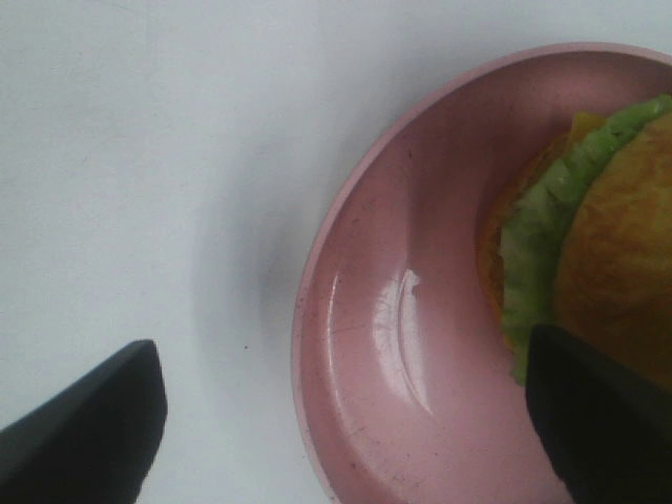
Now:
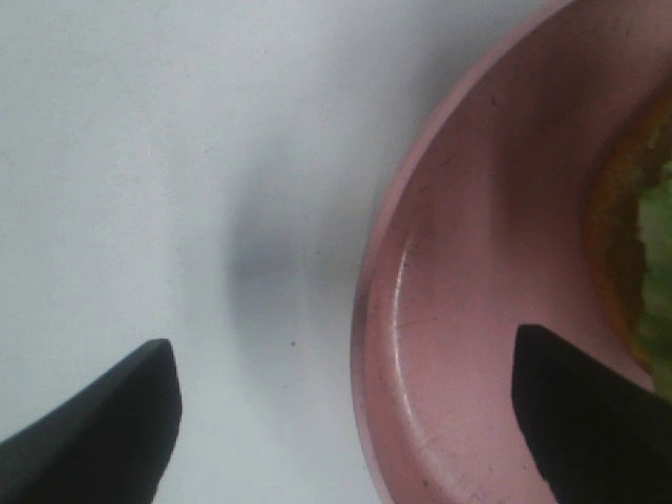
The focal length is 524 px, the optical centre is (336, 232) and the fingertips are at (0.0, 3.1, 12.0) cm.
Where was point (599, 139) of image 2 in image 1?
[490, 185]
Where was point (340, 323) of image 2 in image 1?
[286, 330]
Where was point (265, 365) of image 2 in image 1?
[222, 366]
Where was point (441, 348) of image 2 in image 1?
[367, 350]
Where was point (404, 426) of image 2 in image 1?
[336, 417]
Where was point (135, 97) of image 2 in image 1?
[126, 140]
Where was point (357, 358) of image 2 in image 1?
[297, 358]
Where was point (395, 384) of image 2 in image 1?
[329, 381]
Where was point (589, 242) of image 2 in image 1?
[481, 265]
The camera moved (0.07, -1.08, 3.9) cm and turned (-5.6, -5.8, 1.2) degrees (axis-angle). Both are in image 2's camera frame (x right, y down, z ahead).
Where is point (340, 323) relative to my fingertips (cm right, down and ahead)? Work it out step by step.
Same point in image 1: (286, 330)
Lens distortion: small
With the camera's turn undone = (286, 330) rotated by (5.6, 5.8, -1.2) degrees = (341, 278)
Parallax in y = 278 − 323 = -45 px
Pixels from centre = 278 − 232 = 46 px
Depth = (focal length × move down − pixels from centre × move ahead) ÷ parallax = (524 × (-1.08) − 46 × 3.9) ÷ (-45) = (-565.92 − 179.4) ÷ (-45) = -745.32 ÷ (-45) = 16.6 cm
Right of the camera = (x − centre x) × depth ÷ focal length = (340 − 336) × 16.6 ÷ 524 = 0.1 cm
Down from the camera = (y − centre y) × depth ÷ focal length = (323 − 232) × 16.6 ÷ 524 = 2.9 cm
From the fingertips = (right, down, depth) − fingertips = (0.1, 2.9, 16.6) − (0.0, 3.1, 12.0) = (0.1, -0.2, 4.6) cm
If I closed now, would that point be between the fingertips? no
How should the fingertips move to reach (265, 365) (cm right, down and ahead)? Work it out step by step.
Same point in image 1: (222, 366)
Lens distortion: small
With the camera's turn undone = (222, 366) rotated by (5.6, 5.8, -1.2) degrees = (280, 313)
Parallax in y = 313 − 365 = -52 px
Pixels from centre = 313 − 232 = 81 px
Depth = (focal length × move down − pixels from centre × move ahead) ÷ parallax = (524 × (-1.08) − 81 × 3.9) ÷ (-52) = (-565.92 − 315.9) ÷ (-52) = -881.82 ÷ (-52) = 17.0 cm
Right of the camera = (x − centre x) × depth ÷ focal length = (265 − 336) × 17.0 ÷ 524 = -2.3 cm
Down from the camera = (y − centre y) × depth ÷ focal length = (365 − 232) × 17.0 ÷ 524 = 4.3 cm
From the fingertips = (right, down, depth) − fingertips = (-2.3, 4.3, 17.0) − (0.0, 3.1, 12.0) = (-2.3, 1.2, 5.0) cm
If I closed now, would that point be between the fingertips? no
